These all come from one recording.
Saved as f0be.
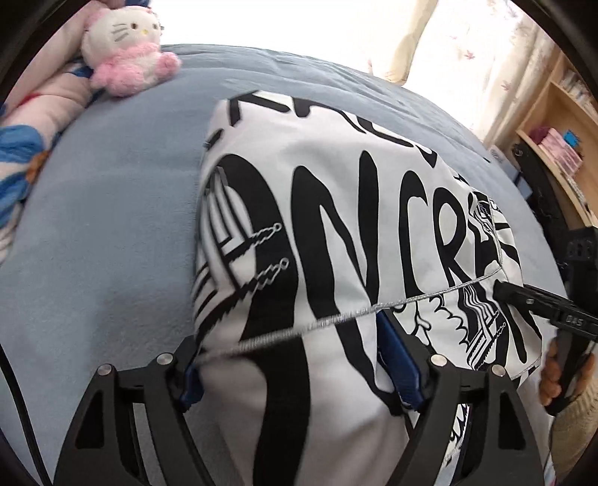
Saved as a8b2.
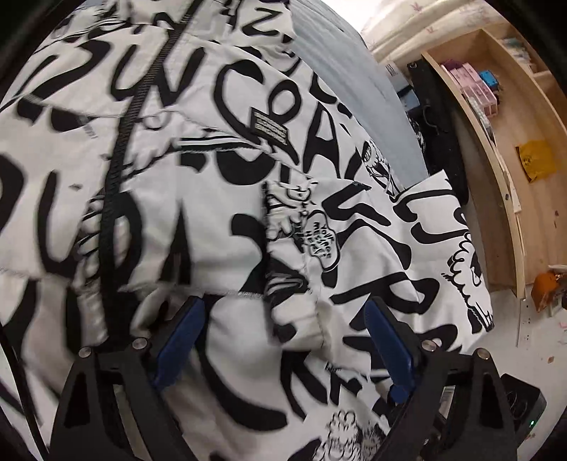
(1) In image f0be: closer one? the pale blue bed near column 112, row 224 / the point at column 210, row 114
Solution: pale blue bed near column 112, row 224
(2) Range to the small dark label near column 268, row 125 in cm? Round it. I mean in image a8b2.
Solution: 16
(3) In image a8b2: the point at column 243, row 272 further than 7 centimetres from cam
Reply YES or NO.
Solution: YES
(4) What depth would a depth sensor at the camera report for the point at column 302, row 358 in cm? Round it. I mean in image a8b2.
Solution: 13
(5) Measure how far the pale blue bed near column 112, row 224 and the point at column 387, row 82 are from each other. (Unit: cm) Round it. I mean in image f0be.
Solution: 80
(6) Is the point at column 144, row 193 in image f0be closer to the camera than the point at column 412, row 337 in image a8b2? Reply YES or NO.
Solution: NO
